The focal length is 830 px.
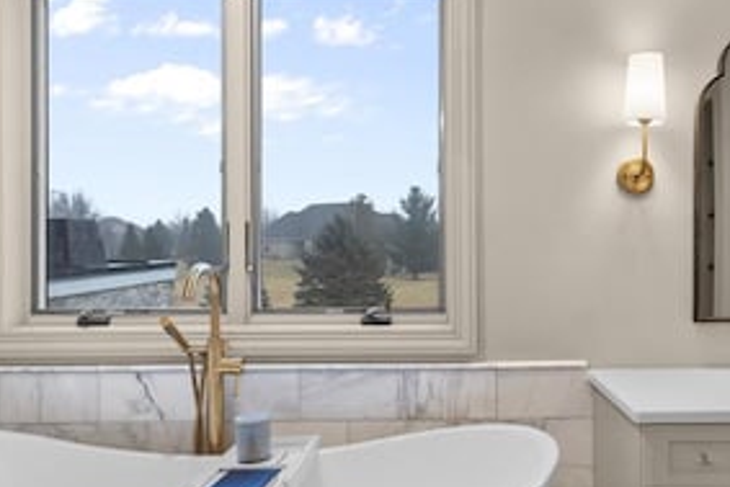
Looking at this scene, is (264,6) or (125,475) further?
(264,6)

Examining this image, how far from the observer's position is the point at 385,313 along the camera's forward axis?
2.66m

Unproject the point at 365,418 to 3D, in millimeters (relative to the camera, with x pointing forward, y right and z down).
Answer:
(2485, 7, 525)

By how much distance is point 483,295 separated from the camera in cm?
247

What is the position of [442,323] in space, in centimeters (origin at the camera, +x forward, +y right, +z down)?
(257, 25, 25)

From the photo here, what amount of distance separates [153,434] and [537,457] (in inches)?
48.4

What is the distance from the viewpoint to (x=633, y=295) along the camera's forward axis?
8.02 ft

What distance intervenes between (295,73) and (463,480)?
1404 mm

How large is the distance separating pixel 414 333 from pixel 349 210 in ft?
1.61

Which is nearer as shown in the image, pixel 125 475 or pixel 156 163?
pixel 125 475

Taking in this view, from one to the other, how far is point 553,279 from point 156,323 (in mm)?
1229

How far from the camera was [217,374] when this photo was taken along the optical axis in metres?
2.37

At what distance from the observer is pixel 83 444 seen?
8.31 ft

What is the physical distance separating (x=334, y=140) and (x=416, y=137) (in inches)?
10.6

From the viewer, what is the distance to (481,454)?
6.79 feet

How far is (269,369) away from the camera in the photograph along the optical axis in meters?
2.52

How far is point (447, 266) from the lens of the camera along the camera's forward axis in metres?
2.52

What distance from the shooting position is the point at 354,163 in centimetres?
273

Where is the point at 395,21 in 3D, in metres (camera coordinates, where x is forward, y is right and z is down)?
(2.72, 0.11, -0.73)

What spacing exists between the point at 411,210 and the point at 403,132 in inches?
10.0
